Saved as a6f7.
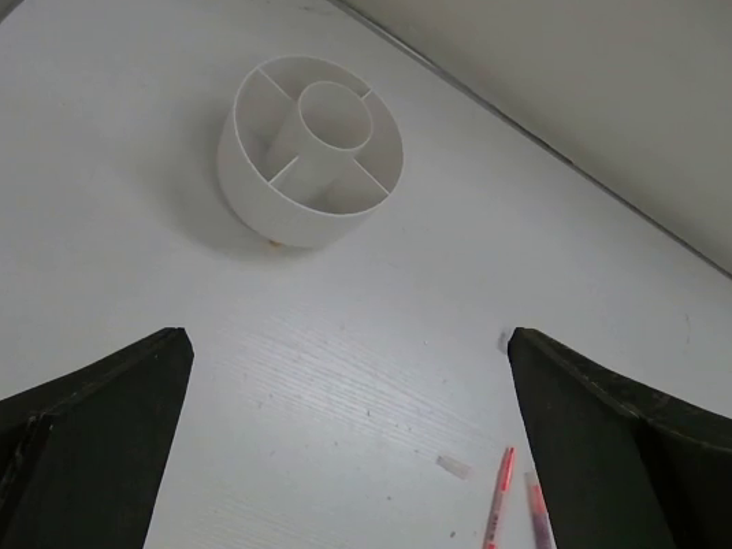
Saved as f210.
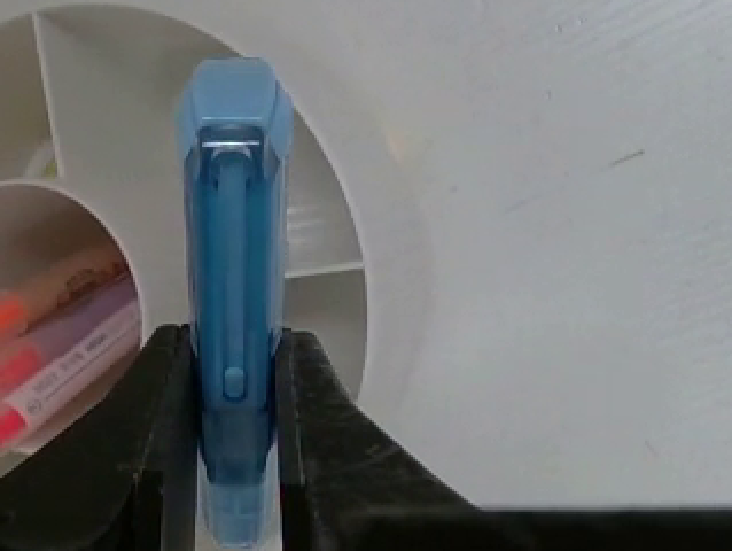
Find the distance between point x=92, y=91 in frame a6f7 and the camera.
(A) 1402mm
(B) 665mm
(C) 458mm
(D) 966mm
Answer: C
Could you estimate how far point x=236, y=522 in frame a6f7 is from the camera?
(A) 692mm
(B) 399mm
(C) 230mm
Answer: B
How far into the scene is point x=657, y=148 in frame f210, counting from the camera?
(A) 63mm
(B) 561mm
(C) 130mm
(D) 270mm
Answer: D
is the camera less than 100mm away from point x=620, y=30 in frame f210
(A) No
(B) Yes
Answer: A
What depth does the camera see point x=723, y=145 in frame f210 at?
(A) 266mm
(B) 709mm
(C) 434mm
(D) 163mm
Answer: A
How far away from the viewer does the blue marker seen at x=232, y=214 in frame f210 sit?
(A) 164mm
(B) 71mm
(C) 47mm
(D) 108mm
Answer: D
